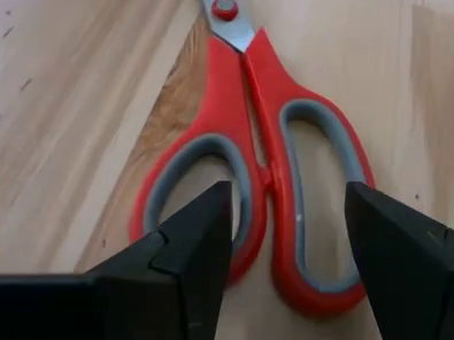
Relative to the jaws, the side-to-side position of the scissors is 0.024 m left.
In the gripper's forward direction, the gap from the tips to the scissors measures 0.021 m.
